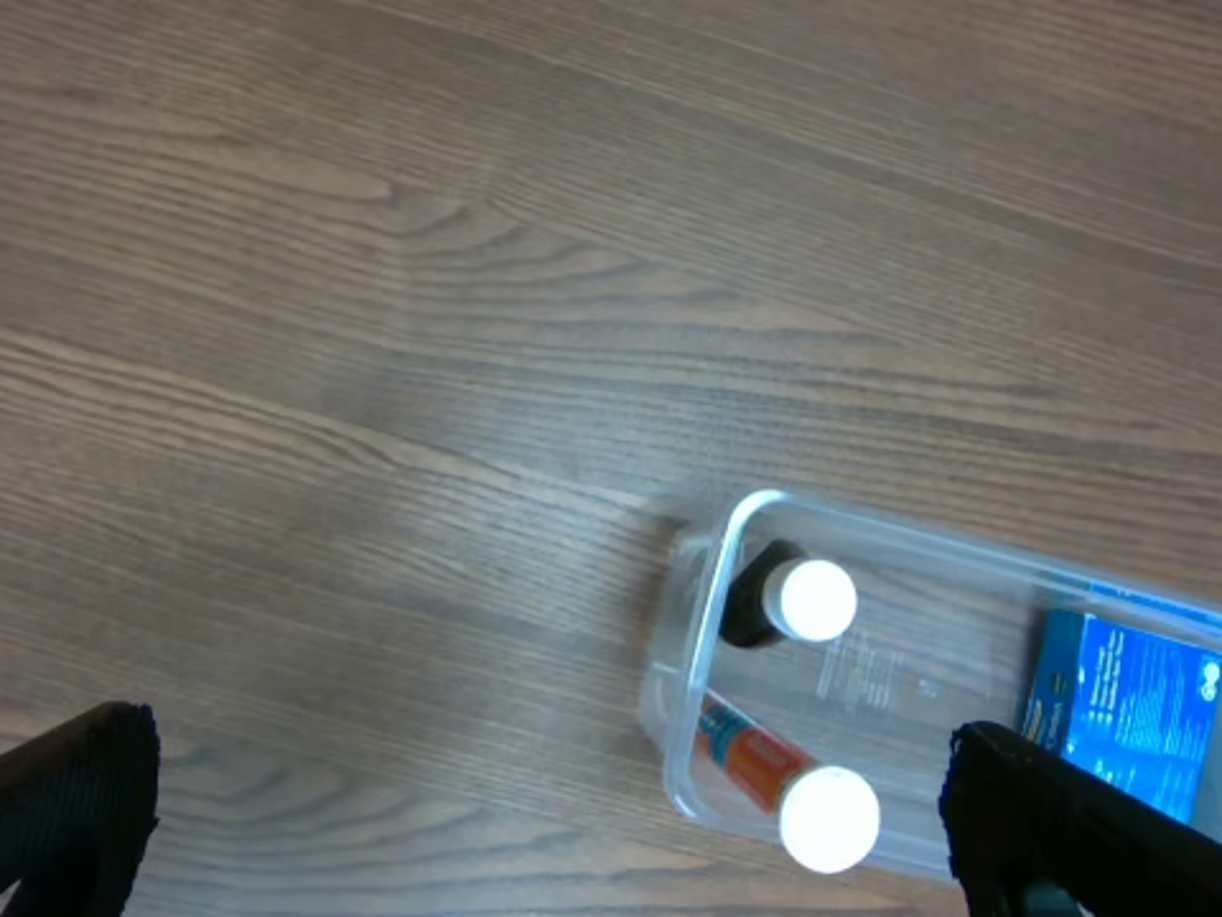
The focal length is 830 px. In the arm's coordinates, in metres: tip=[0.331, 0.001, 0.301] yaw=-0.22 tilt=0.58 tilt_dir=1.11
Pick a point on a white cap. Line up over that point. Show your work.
White cap: at (831, 801)
Going straight down, the gripper lands at: (447, 595)
Gap right in the picture ≈ 0.122 m
Gap up in the picture ≈ -0.059 m
Picture right, in the arm's axes = (cos(yaw), sin(yaw)) = (cos(-0.22), sin(-0.22)) = (0.976, -0.218)
Picture up, in the arm's axes = (-sin(yaw), cos(yaw)) = (0.218, 0.976)
Move = gap right * picture right + gap up * picture up = 0.122 * (0.976, -0.218) + (-0.059) * (0.218, 0.976) = (0.106, -0.084) m
Target = tip + move = (0.331, 0.001) + (0.106, -0.084) = (0.437, -0.083) m
Length of the move = sqrt(0.106^2 + (-0.084)^2) = 0.135 m
Already lined up (within 0.02 m)? 0.135 >= 0.02, so no
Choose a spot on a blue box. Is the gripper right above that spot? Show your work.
Blue box: at (1118, 711)
Going straight down, the gripper lands at: (447, 595)
Gap right in the picture ≈ 0.324 m
Gap up in the picture ≈ -0.053 m
Picture right, in the arm's axes = (cos(yaw), sin(yaw)) = (cos(-0.22), sin(-0.22)) = (0.976, -0.218)
Picture up, in the arm's axes = (-sin(yaw), cos(yaw)) = (0.218, 0.976)
Move = gap right * picture right + gap up * picture up = 0.324 * (0.976, -0.218) + (-0.053) * (0.218, 0.976) = (0.305, -0.122) m
Target = tip + move = (0.331, 0.001) + (0.305, -0.122) = (0.636, -0.121) m
Length of the move = sqrt(0.305^2 + (-0.122)^2) = 0.328 m
Lined up (within 0.02 m)? 0.328 >= 0.02, so no
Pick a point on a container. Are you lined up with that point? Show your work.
Container: at (864, 696)
Going straight down, the gripper lands at: (447, 595)
Gap right in the picture ≈ 0.213 m
Gap up in the picture ≈ -0.051 m
Picture right, in the arm's axes = (cos(yaw), sin(yaw)) = (cos(-0.22), sin(-0.22)) = (0.976, -0.218)
Picture up, in the arm's axes = (-sin(yaw), cos(yaw)) = (0.218, 0.976)
Move = gap right * picture right + gap up * picture up = 0.213 * (0.976, -0.218) + (-0.051) * (0.218, 0.976) = (0.197, -0.096) m
Target = tip + move = (0.331, 0.001) + (0.197, -0.096) = (0.528, -0.095) m
Length of the move = sqrt(0.197^2 + (-0.096)^2) = 0.219 m
Lined up (within 0.02 m)? 0.219 >= 0.02, so no
